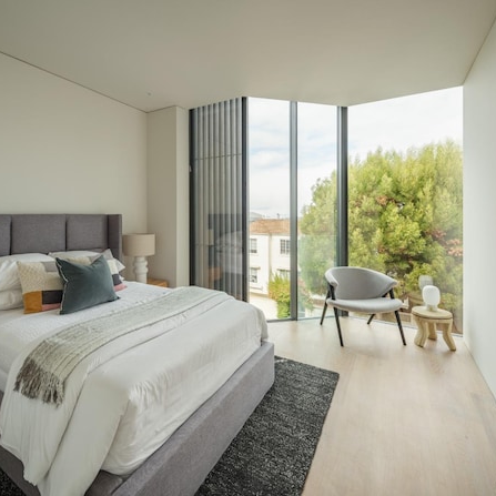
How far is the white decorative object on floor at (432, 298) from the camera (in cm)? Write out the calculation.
Endpoints: (430, 284), (431, 311)
Actual span ≈ 27.2 cm
Span in pixels = √((431 − 430)² + (311 − 284)²) = 27 px
Focal length ≈ 310 px
Distance = focal length × actual span / span in pixels = 310 × 27.2 / 27 = 312.3 cm
